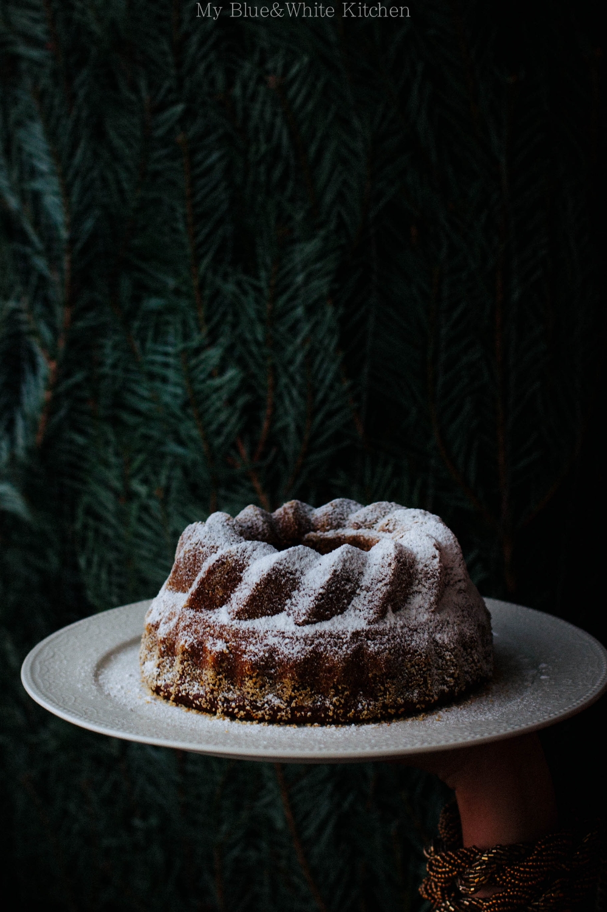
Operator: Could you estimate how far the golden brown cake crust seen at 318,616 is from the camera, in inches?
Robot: That's 28.8 in.
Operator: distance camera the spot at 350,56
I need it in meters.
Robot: 1.033 m or so.
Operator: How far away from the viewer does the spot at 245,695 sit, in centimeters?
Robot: Its depth is about 72.2 cm.
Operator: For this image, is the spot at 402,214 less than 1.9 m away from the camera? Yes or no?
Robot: Yes
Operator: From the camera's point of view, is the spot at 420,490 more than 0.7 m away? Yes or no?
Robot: Yes
